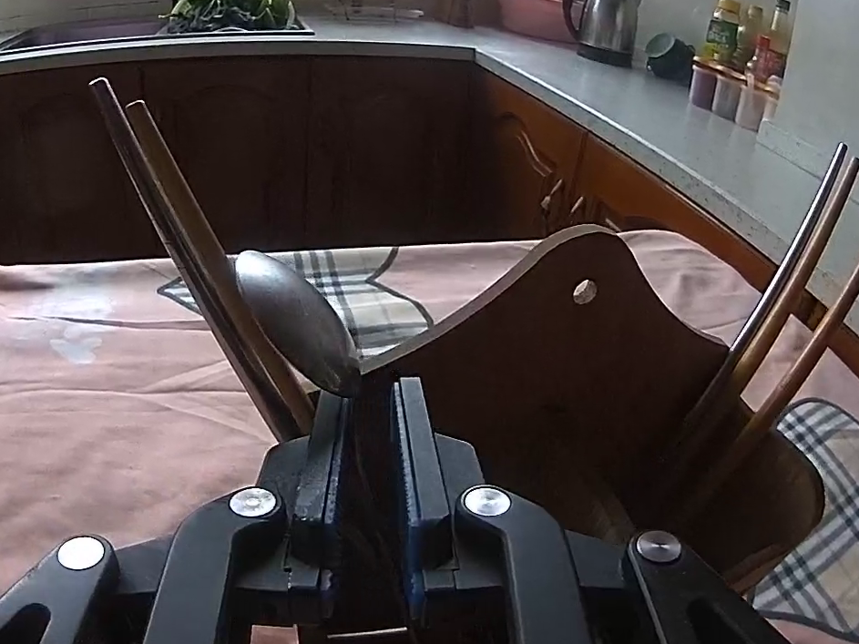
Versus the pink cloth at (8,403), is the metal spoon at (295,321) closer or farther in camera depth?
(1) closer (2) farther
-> 1
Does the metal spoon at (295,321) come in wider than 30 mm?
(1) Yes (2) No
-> 2
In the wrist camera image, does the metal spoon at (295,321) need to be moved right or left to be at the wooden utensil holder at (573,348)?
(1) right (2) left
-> 1
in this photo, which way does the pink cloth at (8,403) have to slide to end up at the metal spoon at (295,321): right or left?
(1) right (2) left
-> 1
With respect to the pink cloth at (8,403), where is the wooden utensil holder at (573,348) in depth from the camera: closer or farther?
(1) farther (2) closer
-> 2
